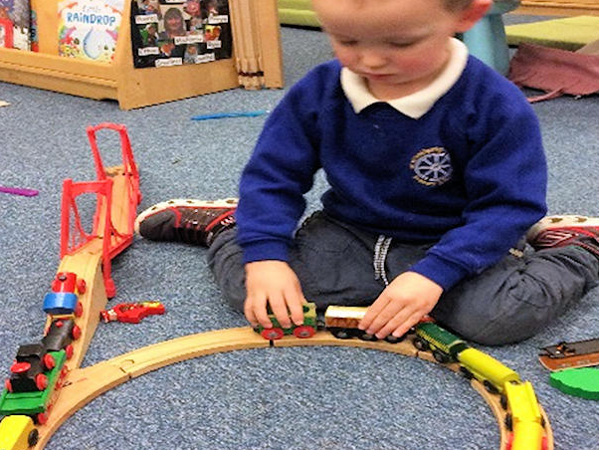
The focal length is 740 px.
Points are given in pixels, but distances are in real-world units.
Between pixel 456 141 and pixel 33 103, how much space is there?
1416mm

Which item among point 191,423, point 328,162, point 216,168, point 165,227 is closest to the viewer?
point 191,423

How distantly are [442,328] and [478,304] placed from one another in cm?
5

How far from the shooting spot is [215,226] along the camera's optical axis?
1014mm

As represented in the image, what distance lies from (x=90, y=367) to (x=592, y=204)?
0.79 m

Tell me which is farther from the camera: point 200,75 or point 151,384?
point 200,75

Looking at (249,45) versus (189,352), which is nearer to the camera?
(189,352)

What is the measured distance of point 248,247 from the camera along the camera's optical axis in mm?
826

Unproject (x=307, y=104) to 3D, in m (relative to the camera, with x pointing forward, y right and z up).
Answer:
(0.82, 0.01, 0.13)

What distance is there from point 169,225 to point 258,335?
30 cm

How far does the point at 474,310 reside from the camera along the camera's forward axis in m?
0.76

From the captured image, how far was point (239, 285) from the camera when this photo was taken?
842 millimetres

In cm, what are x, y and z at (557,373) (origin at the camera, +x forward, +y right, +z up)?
(71, 25, -14)

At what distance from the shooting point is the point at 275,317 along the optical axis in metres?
0.77

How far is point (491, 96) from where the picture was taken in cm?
75

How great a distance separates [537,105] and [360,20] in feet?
3.89

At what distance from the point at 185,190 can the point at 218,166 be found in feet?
0.41

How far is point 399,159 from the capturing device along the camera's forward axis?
0.78m

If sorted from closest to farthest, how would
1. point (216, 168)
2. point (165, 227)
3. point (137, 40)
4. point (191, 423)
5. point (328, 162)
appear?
point (191, 423) → point (328, 162) → point (165, 227) → point (216, 168) → point (137, 40)

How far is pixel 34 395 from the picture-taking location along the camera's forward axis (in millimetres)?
663

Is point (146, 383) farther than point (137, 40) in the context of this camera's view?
No

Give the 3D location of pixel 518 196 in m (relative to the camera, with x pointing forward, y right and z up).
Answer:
(0.75, 0.22, 0.03)

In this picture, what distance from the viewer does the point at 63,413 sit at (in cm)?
68
